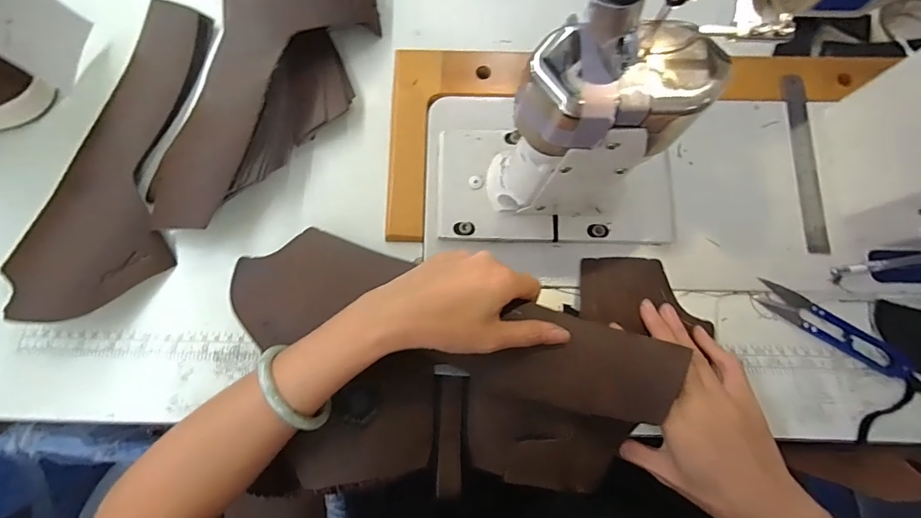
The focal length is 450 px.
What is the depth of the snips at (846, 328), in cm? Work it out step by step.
Endpoints: (762, 283), (914, 369)
Real size ≈ 14.3 cm
Size in pixels = sqrt((914 - 762)^2 + (369 - 283)^2) = 175 px
Depth = focal length * real size / size in pixels = 450 * 14.3 / 175 = 36.8 cm
